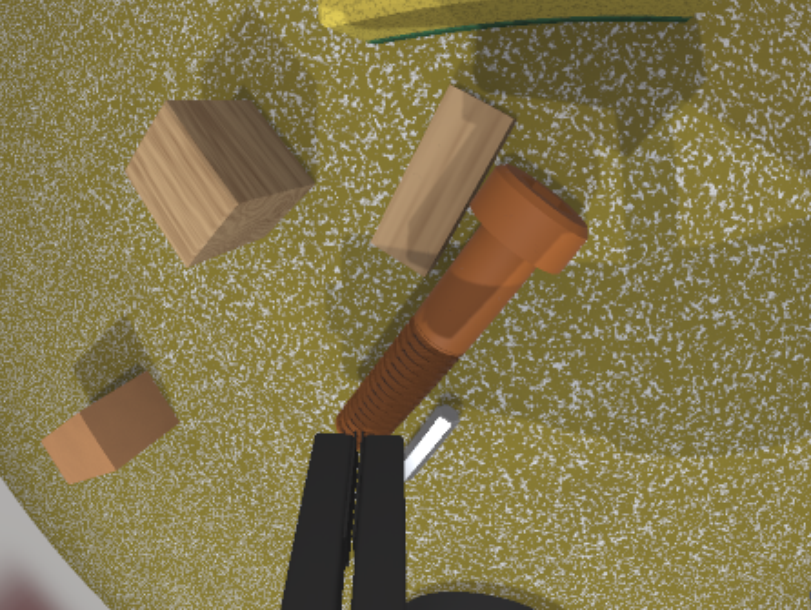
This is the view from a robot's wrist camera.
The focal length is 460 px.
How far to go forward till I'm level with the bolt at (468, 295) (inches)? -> 1.1 inches ahead.
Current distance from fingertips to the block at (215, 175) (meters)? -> Approximately 0.081 meters.
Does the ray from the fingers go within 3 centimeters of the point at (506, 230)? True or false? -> false
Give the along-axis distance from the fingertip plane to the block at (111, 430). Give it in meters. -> Around 0.067 meters to go.
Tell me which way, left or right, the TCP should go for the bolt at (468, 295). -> Hmm, right.
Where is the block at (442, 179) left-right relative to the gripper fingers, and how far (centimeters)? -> Probably 2.2 centimeters right.
